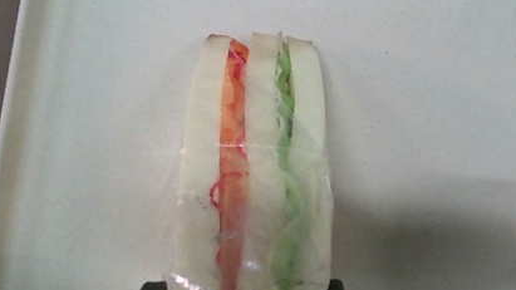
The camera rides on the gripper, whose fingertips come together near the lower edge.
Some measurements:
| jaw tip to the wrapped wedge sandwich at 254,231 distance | 0.036 m |
